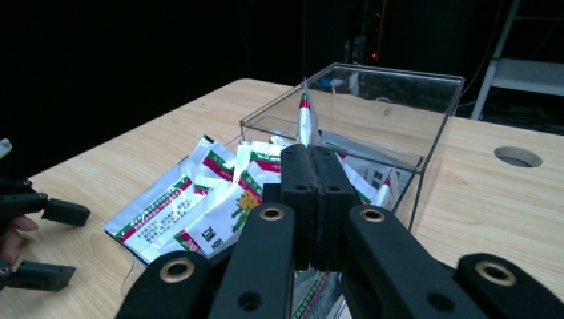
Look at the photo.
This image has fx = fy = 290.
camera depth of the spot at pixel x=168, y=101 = 108.0 cm
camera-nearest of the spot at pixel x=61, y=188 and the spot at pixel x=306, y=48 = the spot at pixel x=61, y=188
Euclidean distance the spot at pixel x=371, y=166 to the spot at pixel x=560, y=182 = 26.2 cm
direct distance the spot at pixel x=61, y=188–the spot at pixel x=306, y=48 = 128.3 cm
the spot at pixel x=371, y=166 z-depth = 22.5 cm
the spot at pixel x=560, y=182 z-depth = 32.2 cm
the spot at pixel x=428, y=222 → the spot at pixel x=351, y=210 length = 25.4 cm
